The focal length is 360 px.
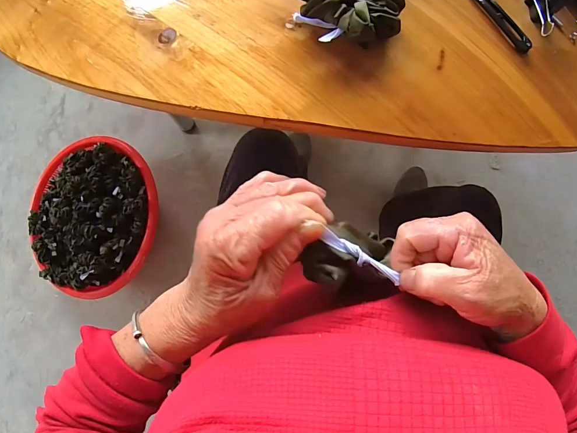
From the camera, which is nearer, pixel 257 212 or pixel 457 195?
pixel 257 212

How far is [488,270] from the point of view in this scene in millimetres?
189

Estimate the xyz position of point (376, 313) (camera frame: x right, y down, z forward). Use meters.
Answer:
(0.059, 0.064, 0.229)

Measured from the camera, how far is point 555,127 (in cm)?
24.2

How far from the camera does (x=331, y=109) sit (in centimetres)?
24.9

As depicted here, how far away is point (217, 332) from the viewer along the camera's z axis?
0.721ft

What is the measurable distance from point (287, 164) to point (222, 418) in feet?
1.701

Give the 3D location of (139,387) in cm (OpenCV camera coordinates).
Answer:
(-11.4, 12.4, 23.0)

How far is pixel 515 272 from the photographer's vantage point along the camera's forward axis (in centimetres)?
19.1

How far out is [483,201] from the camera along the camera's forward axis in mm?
537

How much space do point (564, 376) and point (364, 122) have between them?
253 mm

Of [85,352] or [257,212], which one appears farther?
[85,352]

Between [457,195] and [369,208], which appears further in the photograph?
[369,208]

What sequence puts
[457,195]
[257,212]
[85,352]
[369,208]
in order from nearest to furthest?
[257,212] < [85,352] < [457,195] < [369,208]

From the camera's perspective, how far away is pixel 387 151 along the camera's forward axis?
96.1cm

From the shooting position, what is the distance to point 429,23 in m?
0.255

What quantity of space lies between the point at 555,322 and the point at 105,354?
0.336m

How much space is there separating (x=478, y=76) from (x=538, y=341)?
0.210m

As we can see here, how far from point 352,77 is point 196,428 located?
0.253 meters

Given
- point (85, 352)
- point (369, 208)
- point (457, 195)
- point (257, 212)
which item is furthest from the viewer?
point (369, 208)

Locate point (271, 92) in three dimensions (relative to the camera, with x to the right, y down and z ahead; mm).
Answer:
(-13, -91, 252)

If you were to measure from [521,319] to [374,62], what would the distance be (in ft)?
0.702

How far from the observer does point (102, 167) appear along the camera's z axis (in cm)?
85.4
